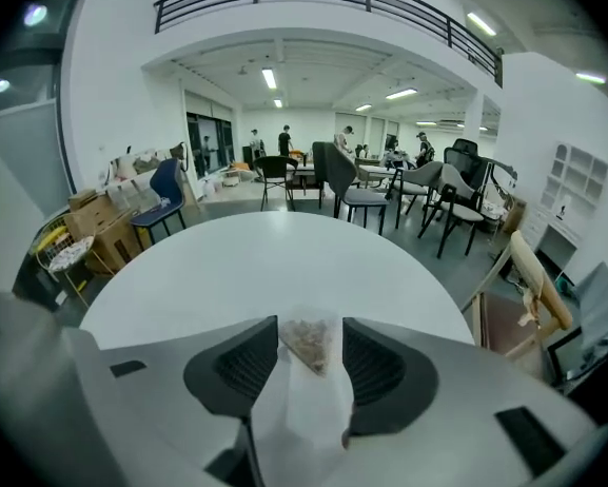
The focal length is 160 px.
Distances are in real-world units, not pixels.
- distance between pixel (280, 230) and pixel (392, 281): 0.22 meters.
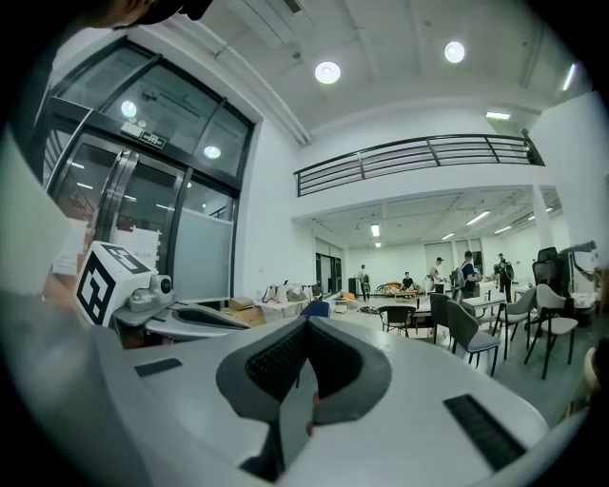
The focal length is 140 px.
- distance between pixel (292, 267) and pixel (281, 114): 3.91 meters.
